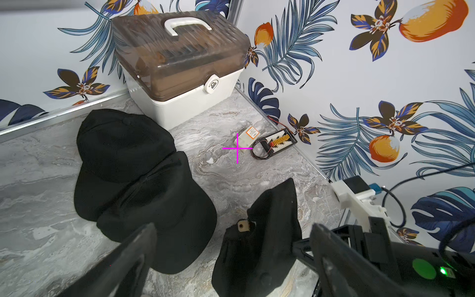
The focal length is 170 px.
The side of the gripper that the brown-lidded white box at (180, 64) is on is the left.
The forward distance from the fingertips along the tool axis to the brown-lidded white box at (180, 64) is 330 mm.
